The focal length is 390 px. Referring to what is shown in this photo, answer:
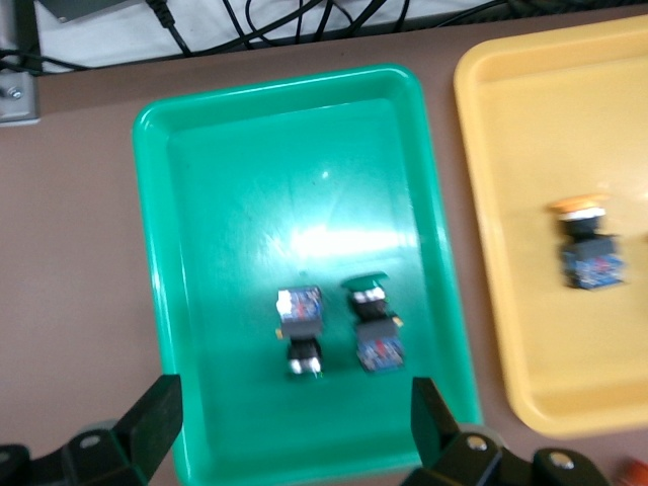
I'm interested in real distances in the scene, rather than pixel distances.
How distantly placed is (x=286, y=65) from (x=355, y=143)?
98 millimetres

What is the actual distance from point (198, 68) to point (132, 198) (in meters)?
0.136

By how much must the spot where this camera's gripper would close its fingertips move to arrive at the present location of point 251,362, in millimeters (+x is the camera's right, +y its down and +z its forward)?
(-56, 45, 183)

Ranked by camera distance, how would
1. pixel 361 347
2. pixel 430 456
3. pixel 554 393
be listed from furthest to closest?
pixel 554 393 > pixel 361 347 > pixel 430 456

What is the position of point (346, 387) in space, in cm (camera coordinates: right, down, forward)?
(1.8, 12.6, 34.4)

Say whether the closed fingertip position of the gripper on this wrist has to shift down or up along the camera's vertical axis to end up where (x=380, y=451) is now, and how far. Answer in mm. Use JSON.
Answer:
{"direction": "down", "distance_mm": 114}

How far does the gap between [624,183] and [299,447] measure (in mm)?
373

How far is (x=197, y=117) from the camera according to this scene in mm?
348

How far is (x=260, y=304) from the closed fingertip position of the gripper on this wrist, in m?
0.192

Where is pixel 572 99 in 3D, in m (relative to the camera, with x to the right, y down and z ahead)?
(0.225, -0.133, 0.355)

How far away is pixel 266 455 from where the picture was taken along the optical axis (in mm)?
337

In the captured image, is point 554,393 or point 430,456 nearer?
point 430,456

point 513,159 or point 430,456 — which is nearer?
point 430,456

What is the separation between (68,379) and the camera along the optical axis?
0.345 metres

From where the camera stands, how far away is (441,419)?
11.7 cm

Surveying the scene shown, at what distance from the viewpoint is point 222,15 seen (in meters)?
0.368

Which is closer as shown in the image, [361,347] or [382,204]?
[361,347]

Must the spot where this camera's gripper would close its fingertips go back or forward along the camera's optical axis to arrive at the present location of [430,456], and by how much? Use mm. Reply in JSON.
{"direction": "back", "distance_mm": 46}

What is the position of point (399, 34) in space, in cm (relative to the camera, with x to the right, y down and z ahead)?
(6.8, -19.5, 36.2)

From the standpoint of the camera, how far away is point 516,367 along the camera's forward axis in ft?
1.038

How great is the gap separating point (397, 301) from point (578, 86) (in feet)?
0.847

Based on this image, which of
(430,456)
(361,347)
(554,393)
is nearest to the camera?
(430,456)

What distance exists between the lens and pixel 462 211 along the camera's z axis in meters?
0.350

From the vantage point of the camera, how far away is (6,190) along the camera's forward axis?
1.169 feet

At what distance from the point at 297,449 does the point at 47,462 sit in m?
0.268

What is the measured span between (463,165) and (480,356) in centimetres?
17.0

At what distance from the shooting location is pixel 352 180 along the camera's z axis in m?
0.355
